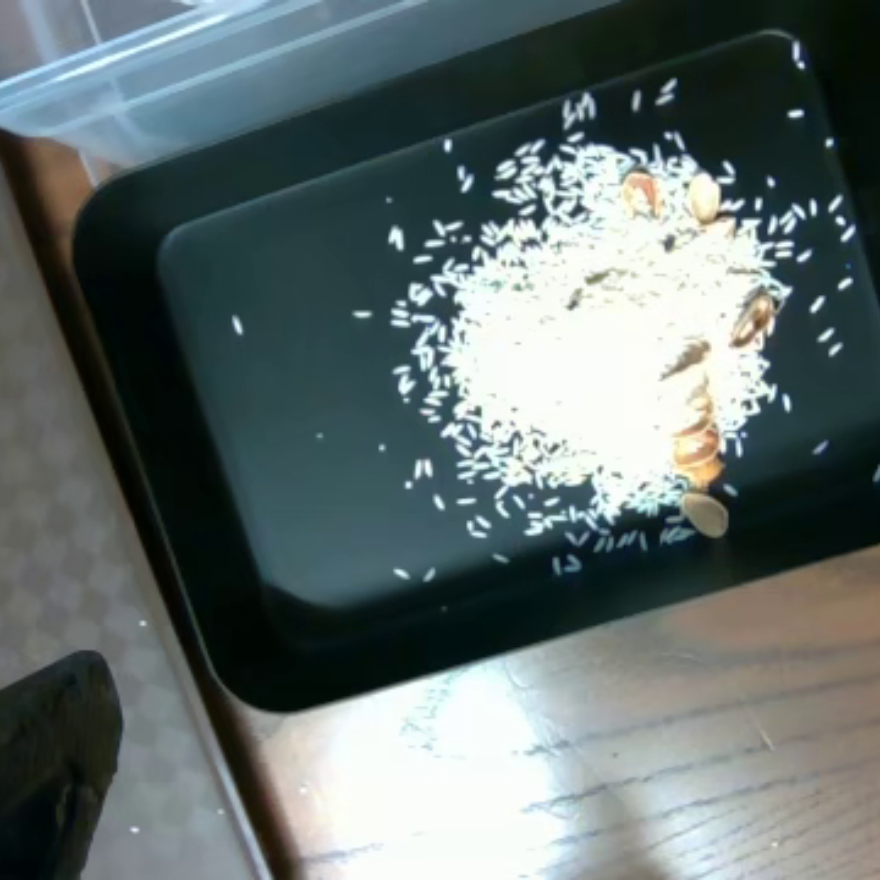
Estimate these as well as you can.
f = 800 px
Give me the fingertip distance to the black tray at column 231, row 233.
Looks like 24.8 centimetres.
